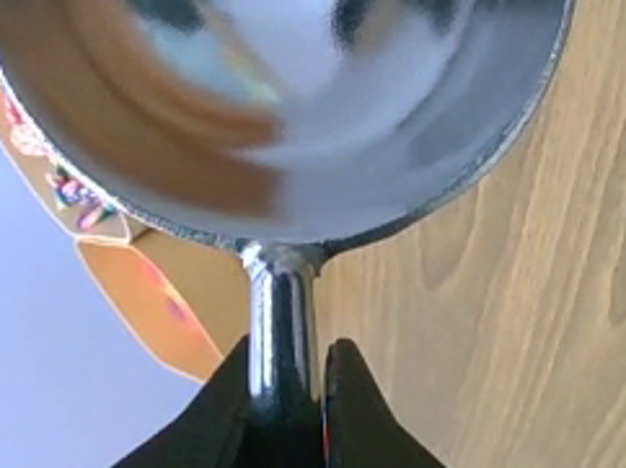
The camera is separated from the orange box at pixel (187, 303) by 0.50m.
